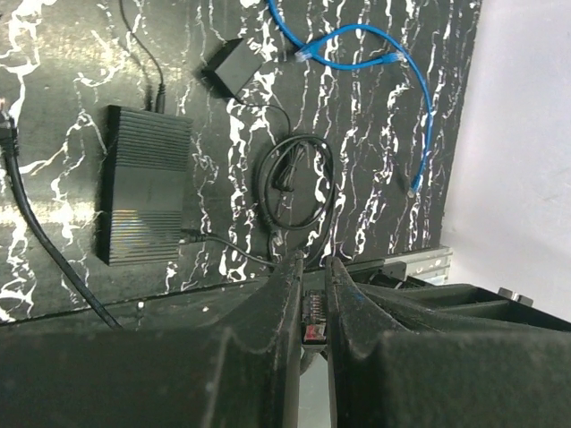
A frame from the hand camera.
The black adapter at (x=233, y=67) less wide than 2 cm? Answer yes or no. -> No.
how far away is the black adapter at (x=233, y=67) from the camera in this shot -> 15.0 in.
